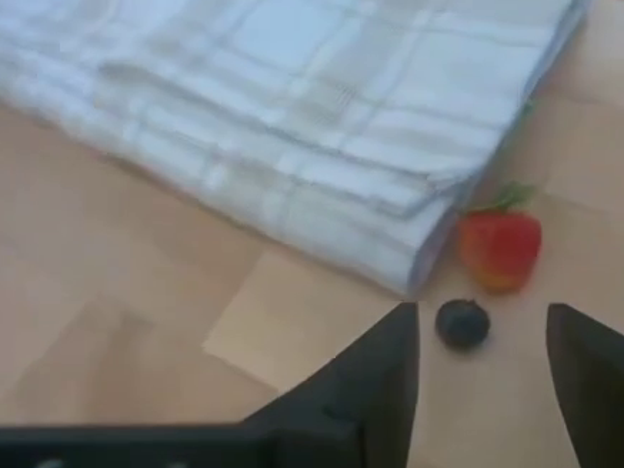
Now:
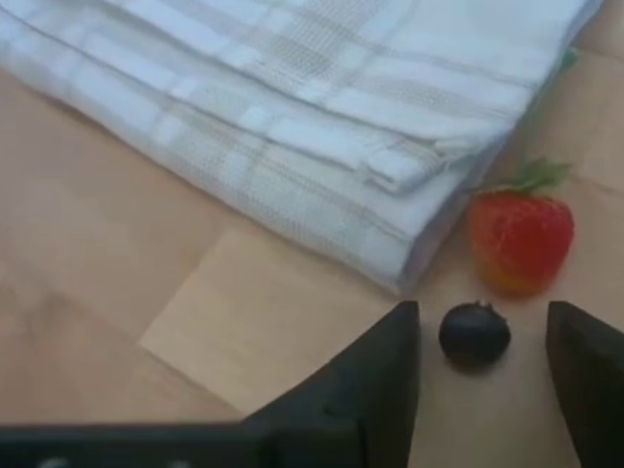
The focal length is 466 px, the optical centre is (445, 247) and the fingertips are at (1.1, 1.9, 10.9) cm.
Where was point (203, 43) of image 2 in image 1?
[241, 108]
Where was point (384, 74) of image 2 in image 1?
[385, 124]
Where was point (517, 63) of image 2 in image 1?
[488, 111]
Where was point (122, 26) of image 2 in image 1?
[172, 98]
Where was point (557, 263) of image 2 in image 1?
[531, 264]
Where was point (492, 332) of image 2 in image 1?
[477, 321]
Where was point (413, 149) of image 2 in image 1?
[411, 182]
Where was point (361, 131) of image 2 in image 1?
[370, 170]
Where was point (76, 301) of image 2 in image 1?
[146, 319]
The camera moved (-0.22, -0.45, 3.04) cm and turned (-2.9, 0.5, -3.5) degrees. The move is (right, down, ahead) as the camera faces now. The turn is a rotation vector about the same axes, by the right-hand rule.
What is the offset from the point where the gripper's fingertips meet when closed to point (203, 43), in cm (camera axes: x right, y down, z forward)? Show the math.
In image 1: (241, 108)
Lens distortion: small
Without the rotation = (241, 108) rotated by (2.9, -0.5, 3.5) degrees = (242, 69)
Shift in x = 242 - 203 = 39 px
Pixels from centre = 242 - 445 = -203 px
Depth = (focal length * move right - pixels from centre * move ahead) / shift = (466 * (-0.22) - (-203) * 3.04) / 39 = (-102.52 - (-617.12)) / 39 = 514.6 / 39 = 13.2 cm
Right of the camera = (x - centre x) * depth / focal length = (203 - 445) * 13.2 / 466 = -6.9 cm
Down from the camera = (y - centre y) * depth / focal length = (43 - 247) * 13.2 / 466 = -5.8 cm
Offset = (right, down, depth) - fingertips = (-6.9, -5.8, 13.2) - (1.1, 1.9, 10.9) = (-8.0, -7.7, 2.3) cm
Between the fingers? no
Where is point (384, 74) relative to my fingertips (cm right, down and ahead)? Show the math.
In image 1: (385, 124)
Lens distortion: small
Without the rotation = (385, 124) rotated by (2.9, -0.5, 3.5) degrees = (388, 95)
Shift in y = 95 - 74 = 21 px
Pixels from centre = 95 - 247 = -152 px
Depth = (focal length * move down - pixels from centre * move ahead) / shift = (466 * (-0.45) - (-152) * 3.04) / 21 = (-209.7 - (-462.08)) / 21 = 252.38 / 21 = 12.0 cm
Right of the camera = (x - centre x) * depth / focal length = (384 - 445) * 12.0 / 466 = -1.6 cm
Down from the camera = (y - centre y) * depth / focal length = (74 - 247) * 12.0 / 466 = -4.5 cm
Offset = (right, down, depth) - fingertips = (-1.6, -4.5, 12.0) - (1.1, 1.9, 10.9) = (-2.7, -6.4, 1.1) cm
Between the fingers? no
